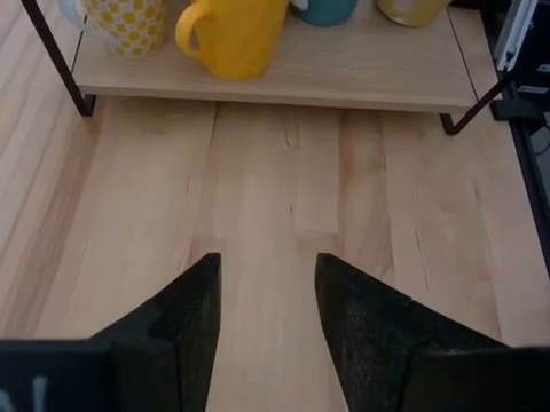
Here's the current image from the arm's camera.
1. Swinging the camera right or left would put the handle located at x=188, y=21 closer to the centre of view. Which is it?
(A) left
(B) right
A
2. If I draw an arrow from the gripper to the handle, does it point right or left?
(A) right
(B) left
B
